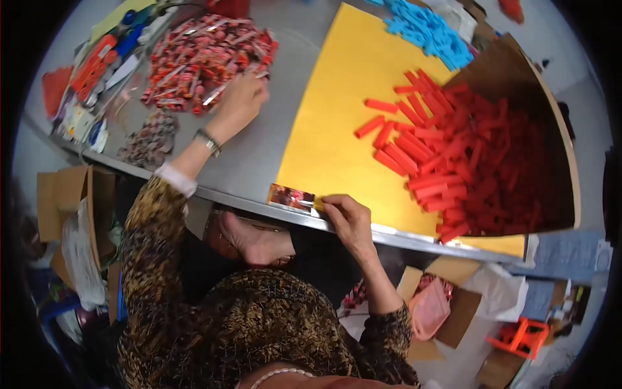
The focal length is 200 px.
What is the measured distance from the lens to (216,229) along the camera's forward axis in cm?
49.8

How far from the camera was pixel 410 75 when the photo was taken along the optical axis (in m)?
0.456

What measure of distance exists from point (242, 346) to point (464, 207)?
54.5 centimetres

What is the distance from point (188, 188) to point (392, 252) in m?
0.720

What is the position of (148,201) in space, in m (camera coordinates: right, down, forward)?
(-0.223, 0.006, 0.197)

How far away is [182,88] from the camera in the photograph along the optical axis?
31.8 centimetres

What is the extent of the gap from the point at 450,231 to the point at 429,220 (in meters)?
0.070

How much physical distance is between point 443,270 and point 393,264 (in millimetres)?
261

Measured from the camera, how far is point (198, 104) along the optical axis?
34.1cm

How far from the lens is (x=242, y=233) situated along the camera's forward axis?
1.507 feet

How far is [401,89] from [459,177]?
10.70 inches

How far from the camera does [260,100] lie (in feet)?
1.017

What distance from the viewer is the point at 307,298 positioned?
0.344m

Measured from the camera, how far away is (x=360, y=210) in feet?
1.018

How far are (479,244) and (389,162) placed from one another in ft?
1.252

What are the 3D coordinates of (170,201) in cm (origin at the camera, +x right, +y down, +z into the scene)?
(-20.2, 0.6, 22.4)

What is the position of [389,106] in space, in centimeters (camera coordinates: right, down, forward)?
(17.8, -21.9, 42.7)

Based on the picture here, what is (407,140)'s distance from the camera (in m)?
0.412

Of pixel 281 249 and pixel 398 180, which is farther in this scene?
pixel 281 249
